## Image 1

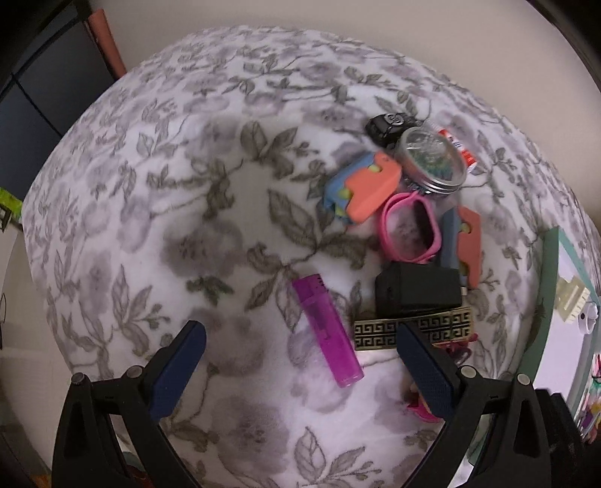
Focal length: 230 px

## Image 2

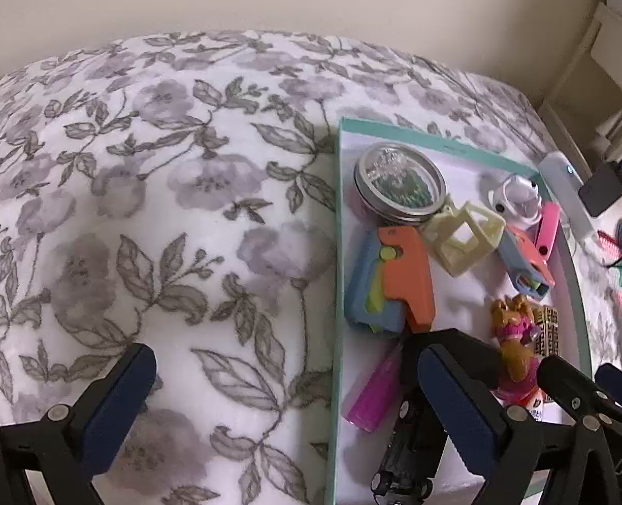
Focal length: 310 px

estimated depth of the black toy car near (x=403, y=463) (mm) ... 130
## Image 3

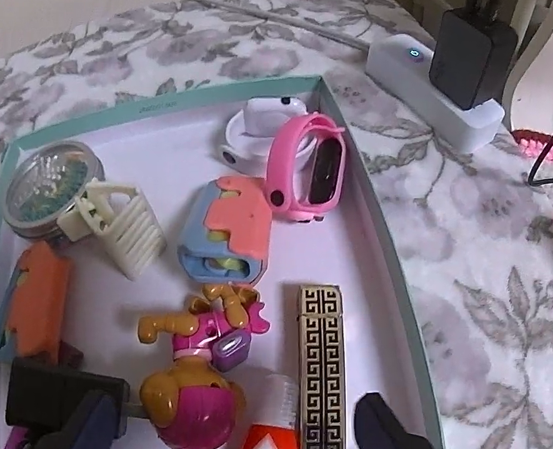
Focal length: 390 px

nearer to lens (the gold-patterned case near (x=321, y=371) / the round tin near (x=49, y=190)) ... gold-patterned case
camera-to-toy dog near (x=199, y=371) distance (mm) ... 145
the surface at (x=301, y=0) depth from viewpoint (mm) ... 388
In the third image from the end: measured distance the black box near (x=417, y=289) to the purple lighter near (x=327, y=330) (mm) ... 62
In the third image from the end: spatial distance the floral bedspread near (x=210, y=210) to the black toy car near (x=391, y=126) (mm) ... 179
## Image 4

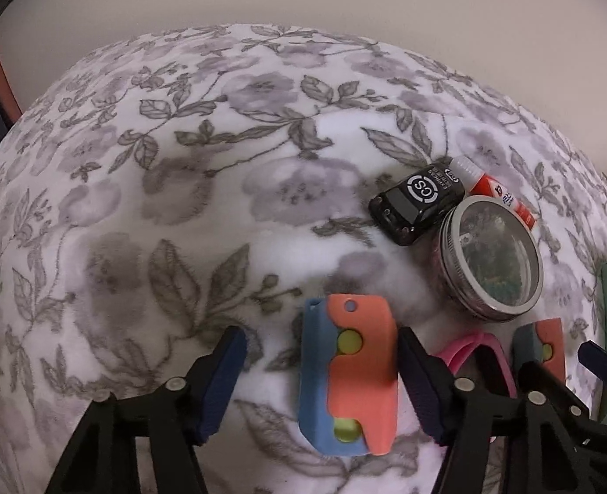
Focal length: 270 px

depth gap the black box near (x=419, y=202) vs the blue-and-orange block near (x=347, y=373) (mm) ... 30
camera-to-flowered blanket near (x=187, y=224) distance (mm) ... 143
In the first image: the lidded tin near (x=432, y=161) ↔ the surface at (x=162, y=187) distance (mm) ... 252
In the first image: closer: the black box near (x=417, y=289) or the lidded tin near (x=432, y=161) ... black box
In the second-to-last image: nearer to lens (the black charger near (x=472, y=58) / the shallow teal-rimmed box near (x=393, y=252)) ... shallow teal-rimmed box
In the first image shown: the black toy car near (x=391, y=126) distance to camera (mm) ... 177
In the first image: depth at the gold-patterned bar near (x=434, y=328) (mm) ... 120
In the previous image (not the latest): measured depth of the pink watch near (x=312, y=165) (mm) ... 240
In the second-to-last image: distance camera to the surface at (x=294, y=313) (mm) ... 191
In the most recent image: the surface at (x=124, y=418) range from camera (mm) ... 54
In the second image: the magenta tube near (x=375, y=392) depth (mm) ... 165
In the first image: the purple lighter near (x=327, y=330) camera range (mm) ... 143
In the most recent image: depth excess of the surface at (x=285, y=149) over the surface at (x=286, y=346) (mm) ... 52
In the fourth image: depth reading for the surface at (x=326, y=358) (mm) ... 98
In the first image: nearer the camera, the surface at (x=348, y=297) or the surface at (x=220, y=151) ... surface at (x=348, y=297)
